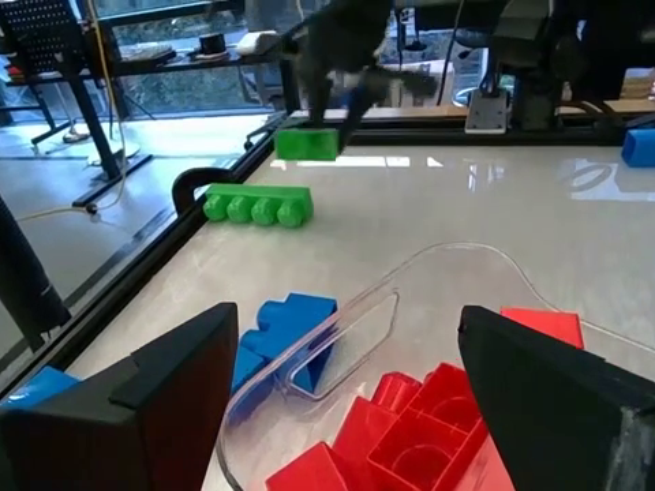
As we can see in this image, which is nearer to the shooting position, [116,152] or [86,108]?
[86,108]

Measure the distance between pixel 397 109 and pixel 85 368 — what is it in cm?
59.3

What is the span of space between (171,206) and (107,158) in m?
0.726

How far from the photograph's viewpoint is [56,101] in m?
3.457

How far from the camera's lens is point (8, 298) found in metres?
1.214

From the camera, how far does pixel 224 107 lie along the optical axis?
332.5cm

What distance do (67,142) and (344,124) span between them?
3.822 meters

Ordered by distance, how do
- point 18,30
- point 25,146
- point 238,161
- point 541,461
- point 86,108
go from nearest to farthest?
point 541,461 < point 238,161 < point 18,30 < point 86,108 < point 25,146

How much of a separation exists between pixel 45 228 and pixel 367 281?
254.3cm

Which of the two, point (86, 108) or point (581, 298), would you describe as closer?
point (581, 298)

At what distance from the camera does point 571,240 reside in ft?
1.334

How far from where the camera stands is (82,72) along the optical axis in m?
2.014

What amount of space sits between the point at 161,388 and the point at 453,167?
53.4cm

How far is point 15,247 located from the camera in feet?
3.871

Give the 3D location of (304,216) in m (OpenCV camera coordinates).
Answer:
(-0.025, -0.032, 0.484)

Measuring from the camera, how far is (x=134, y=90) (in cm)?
341.0

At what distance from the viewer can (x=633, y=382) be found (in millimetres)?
68

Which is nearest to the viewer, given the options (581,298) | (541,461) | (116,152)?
(541,461)

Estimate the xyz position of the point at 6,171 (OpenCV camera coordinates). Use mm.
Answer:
(-2440, -566, 3165)

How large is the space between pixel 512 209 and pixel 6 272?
131.2cm

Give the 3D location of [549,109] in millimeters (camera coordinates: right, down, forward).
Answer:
(276, -169, 570)

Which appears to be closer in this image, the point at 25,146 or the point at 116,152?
the point at 116,152

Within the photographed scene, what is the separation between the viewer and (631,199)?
0.450 m
